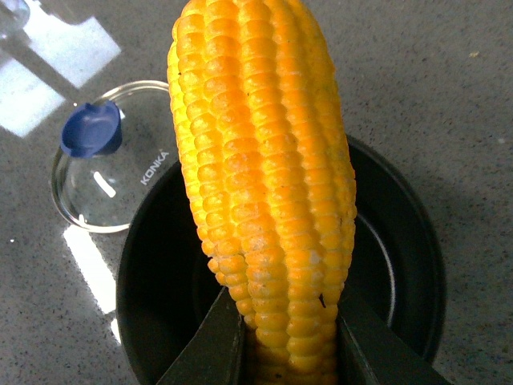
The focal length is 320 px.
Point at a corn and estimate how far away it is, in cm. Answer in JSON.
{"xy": [268, 172], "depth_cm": 7.3}
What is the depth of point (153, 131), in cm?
32.2
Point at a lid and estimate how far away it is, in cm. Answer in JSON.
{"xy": [118, 146], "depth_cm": 28.5}
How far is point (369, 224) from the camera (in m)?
0.231
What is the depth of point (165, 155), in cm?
30.7
